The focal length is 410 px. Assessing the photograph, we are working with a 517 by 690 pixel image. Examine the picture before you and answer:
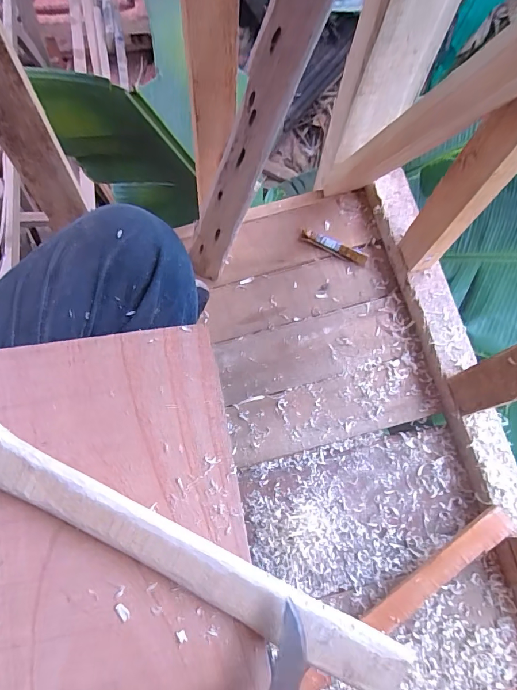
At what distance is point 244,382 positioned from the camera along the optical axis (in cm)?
58.1

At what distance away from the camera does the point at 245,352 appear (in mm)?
598

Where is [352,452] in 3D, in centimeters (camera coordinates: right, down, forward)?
(12.3, 15.2, 54.9)

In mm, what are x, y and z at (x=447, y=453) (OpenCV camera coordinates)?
(246, 151, 548)

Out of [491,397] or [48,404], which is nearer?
[48,404]

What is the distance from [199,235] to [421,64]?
31.9 centimetres

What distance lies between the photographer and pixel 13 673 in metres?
0.257

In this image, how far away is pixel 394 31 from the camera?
0.514 meters

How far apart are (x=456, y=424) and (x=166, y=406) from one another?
0.391 m

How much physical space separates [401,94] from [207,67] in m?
0.246

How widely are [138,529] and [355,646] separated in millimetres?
185

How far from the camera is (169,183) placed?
1051mm

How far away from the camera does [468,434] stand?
527 millimetres

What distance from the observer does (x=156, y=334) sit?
34.6 cm

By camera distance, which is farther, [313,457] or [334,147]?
[334,147]

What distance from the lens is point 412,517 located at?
52.2 centimetres

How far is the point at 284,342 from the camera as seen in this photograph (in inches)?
23.57

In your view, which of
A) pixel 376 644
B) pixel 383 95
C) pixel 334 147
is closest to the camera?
pixel 376 644

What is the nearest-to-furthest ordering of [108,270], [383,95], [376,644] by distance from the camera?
1. [376,644]
2. [108,270]
3. [383,95]

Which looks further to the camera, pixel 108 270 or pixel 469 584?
pixel 469 584

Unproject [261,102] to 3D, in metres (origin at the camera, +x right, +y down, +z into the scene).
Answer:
(-0.001, -0.218, 0.428)

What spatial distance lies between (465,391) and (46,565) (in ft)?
1.594

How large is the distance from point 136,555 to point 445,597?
411mm
